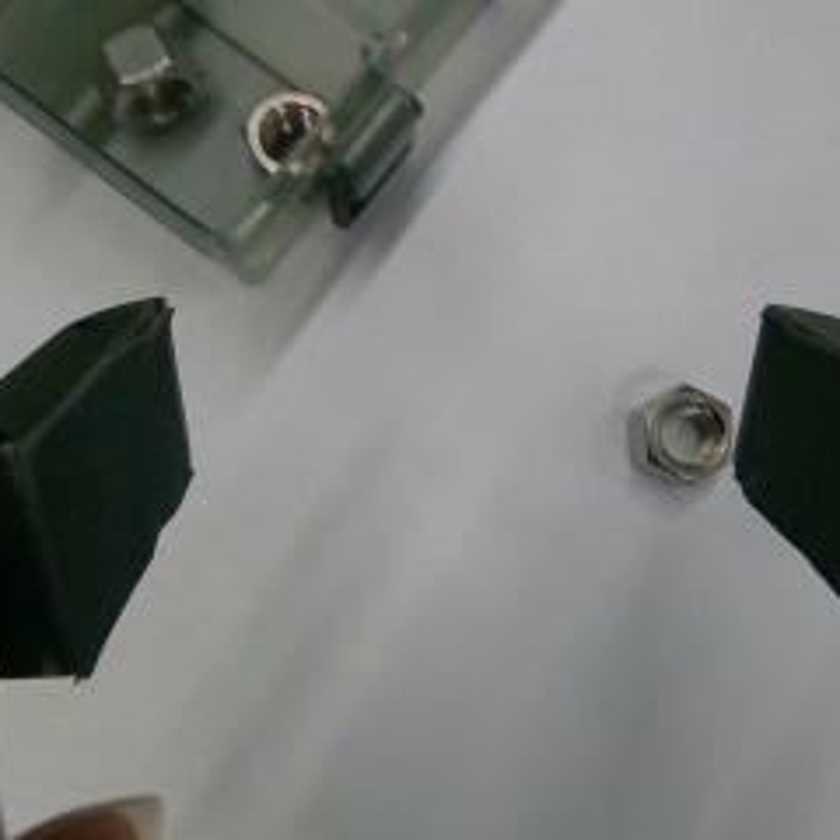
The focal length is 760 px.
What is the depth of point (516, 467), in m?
0.179
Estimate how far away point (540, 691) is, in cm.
17.4
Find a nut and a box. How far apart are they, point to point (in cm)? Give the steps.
Nut: pixel (680, 432), depth ≈ 18.0 cm
Box: pixel (204, 194), depth ≈ 18.4 cm
Gap in the image plane ≈ 12.8 cm
Depth gap = 18.4 - 18.0 = 0.4 cm
Straight-line distance = √(gap in the image plane² + depth gap²) = √(12.8² + 0.4²) = 12.8 cm
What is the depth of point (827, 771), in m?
0.174
